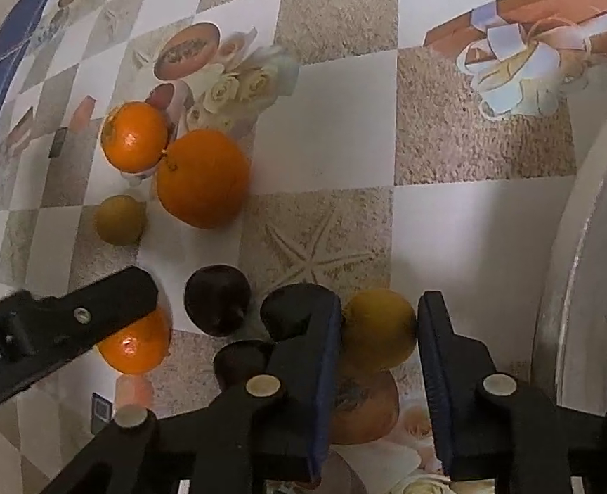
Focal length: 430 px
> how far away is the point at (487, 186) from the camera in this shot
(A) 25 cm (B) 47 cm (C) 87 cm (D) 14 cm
(D)
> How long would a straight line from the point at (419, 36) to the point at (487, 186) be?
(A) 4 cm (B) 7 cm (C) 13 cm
(B)
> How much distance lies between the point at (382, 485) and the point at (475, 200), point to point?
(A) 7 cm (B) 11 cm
(B)
